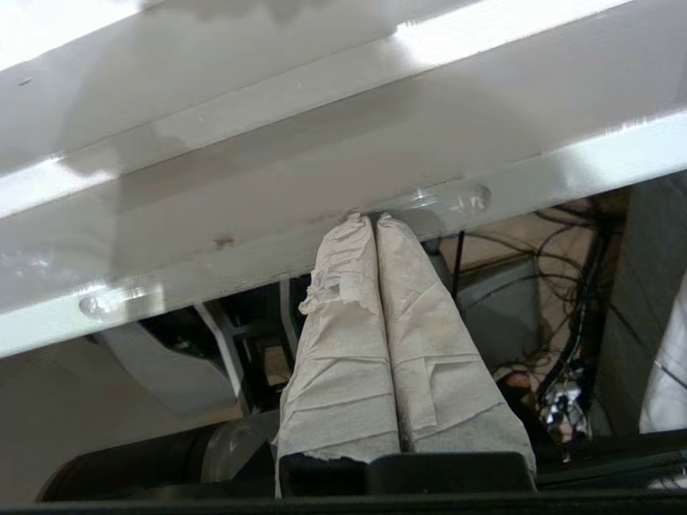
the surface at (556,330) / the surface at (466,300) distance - 29.5 centimetres
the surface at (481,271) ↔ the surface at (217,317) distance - 57.5 centimetres
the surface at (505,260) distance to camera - 97.7 centimetres
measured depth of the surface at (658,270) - 69.8 centimetres
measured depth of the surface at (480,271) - 98.7 centimetres
